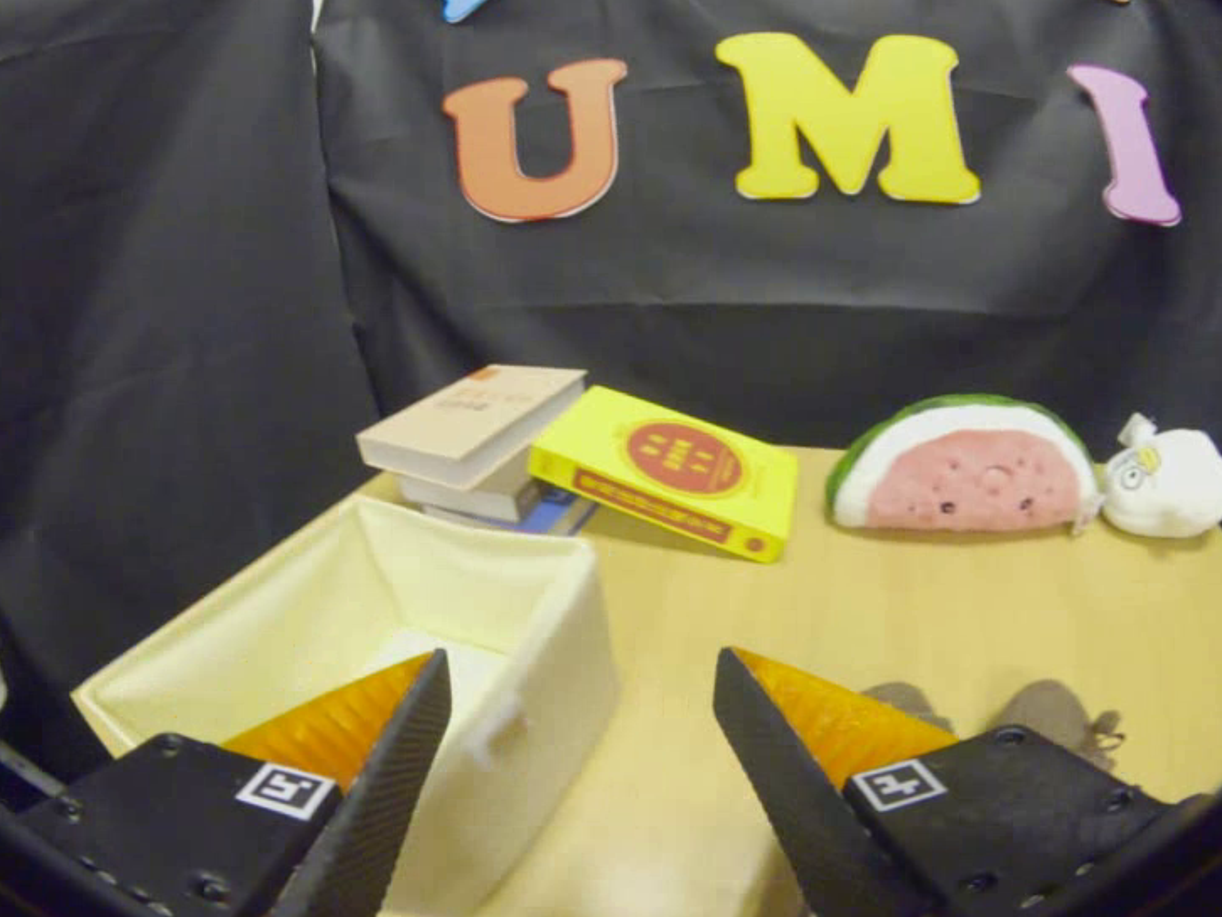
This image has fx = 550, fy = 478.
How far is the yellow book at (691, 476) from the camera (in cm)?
56.1
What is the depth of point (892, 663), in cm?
32.8
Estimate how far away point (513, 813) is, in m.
0.20
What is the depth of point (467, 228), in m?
0.87
